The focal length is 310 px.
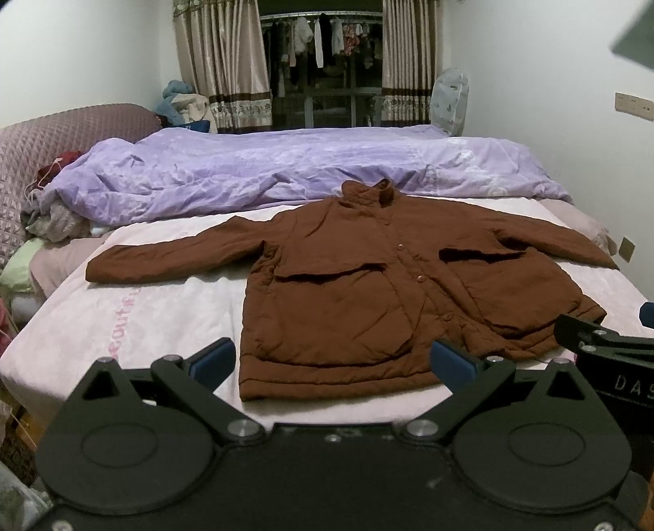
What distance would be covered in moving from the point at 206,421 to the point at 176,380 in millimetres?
23

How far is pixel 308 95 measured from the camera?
3.165m

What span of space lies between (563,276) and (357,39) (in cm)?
331.8

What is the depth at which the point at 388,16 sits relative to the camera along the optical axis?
208.7 cm

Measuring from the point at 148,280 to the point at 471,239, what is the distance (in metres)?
0.646

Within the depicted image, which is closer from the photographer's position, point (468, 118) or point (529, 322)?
point (529, 322)

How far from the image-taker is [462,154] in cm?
102.6

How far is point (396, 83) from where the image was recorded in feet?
7.892

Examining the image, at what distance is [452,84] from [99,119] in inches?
109.14

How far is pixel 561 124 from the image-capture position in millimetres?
1228

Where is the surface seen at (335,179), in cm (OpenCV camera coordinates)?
(-0.2, -25.8, 88.1)

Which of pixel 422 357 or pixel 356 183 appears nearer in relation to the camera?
pixel 422 357

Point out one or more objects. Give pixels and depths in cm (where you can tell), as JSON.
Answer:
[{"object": "rumpled purple duvet", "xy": [266, 172]}, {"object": "brown padded jacket", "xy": [368, 286], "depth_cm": 46.8}, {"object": "pink sheet", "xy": [135, 310], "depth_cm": 46.4}]

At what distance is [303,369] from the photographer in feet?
1.102

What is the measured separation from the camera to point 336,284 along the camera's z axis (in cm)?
47.4

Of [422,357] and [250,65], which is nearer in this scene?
[422,357]

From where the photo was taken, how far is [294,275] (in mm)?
502

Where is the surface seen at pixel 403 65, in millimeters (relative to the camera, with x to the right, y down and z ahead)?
(620, -1843, 2329)
